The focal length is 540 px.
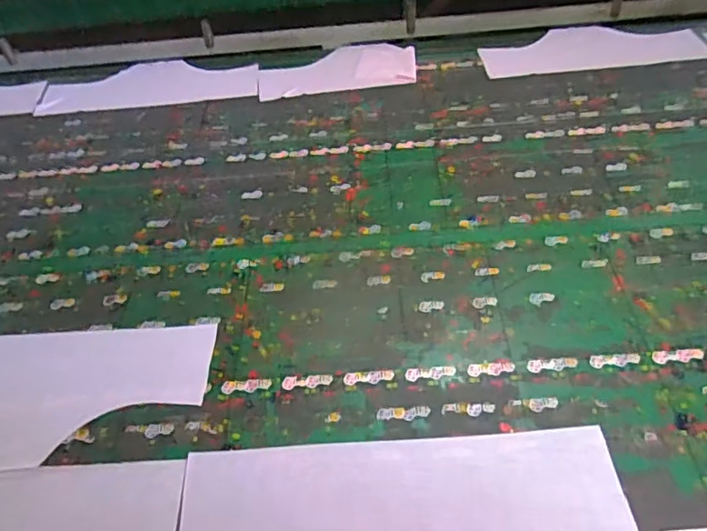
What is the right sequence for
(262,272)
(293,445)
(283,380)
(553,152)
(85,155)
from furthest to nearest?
(85,155) > (553,152) > (262,272) > (283,380) > (293,445)

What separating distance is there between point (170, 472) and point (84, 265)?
1.287 ft

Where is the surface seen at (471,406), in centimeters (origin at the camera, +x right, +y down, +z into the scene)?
(13.9, 16.7, 64.0)

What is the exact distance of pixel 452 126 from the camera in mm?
996

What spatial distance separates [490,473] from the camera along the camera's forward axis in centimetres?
59.2

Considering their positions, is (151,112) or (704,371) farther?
(151,112)

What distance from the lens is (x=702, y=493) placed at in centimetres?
56.0

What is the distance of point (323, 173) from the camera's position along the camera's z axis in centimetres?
93.4

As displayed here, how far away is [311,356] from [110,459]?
26.1 centimetres

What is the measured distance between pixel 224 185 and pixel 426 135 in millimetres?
372

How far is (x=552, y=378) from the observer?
2.162ft

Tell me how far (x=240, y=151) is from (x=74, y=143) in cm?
33.7

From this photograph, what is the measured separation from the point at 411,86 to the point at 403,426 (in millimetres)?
724

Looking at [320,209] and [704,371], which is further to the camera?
[320,209]

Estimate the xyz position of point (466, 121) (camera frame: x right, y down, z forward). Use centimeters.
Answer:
(20.9, -26.6, 100.2)

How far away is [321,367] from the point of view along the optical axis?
26.99 inches

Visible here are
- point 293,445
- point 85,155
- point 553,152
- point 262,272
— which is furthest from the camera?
point 85,155

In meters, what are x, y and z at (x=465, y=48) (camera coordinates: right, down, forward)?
(0.242, -0.467, 1.169)

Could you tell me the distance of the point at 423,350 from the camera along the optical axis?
0.69 m

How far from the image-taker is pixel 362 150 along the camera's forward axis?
96.6 centimetres

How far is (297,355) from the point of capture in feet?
2.30

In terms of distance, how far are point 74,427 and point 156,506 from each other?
15.7cm

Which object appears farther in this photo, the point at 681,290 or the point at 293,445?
the point at 681,290
